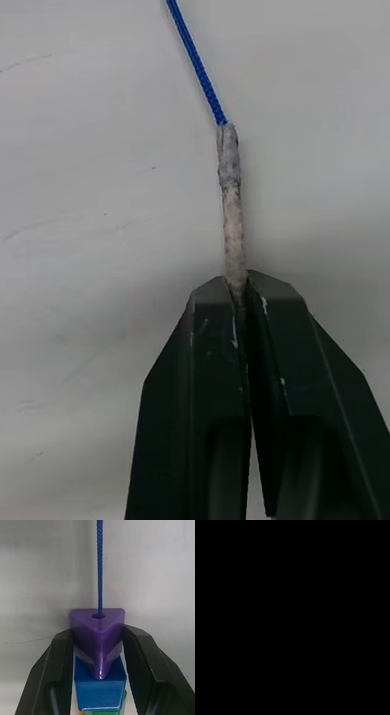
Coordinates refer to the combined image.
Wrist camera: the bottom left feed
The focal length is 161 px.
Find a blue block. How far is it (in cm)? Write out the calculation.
Location: (99, 692)
Endpoints: (75, 685), (125, 685)
Span in pixels = 125 − 75 = 50 px
Physical span ≈ 2.8 cm
Depth = focal length × physical span / span in pixels = 161 × 2.8 / 50 = 9.0 cm
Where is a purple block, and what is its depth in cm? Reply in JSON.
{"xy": [98, 637], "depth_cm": 7.4}
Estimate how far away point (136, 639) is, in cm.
7.3
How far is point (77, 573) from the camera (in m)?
0.087
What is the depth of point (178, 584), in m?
0.090
